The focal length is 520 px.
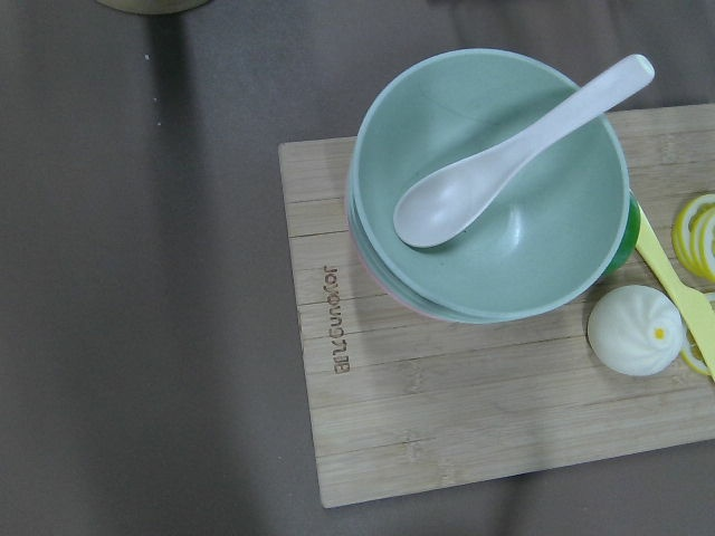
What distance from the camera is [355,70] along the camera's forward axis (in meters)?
0.365

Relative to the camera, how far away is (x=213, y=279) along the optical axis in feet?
1.120

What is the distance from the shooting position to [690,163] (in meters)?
0.375

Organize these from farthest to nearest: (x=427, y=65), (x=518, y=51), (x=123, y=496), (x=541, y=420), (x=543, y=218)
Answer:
(x=518, y=51), (x=541, y=420), (x=123, y=496), (x=543, y=218), (x=427, y=65)

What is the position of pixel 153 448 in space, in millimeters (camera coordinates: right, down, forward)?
(-131, 116, 329)

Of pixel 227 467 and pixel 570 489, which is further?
pixel 570 489

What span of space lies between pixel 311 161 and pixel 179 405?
0.593ft

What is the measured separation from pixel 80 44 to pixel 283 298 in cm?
21.9

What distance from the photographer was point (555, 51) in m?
0.383

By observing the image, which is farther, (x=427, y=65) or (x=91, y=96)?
(x=91, y=96)

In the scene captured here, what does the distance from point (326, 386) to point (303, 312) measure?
0.167 ft

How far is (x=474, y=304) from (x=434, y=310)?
20mm

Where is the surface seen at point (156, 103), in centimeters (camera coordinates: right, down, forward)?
(-13.6, -11.0, 34.8)

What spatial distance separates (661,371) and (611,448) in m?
0.065

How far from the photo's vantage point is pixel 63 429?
324mm

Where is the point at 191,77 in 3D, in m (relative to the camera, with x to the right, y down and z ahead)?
(-0.114, -0.129, 0.352)

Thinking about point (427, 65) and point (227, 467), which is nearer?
point (427, 65)

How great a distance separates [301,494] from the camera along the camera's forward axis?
33.5 cm

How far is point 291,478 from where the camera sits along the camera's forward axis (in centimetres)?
33.5

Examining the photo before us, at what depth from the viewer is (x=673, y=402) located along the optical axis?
36.1cm

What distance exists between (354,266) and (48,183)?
8.14 inches

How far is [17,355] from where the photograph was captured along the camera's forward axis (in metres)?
0.326

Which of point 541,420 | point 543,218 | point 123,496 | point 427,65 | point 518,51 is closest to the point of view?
point 427,65
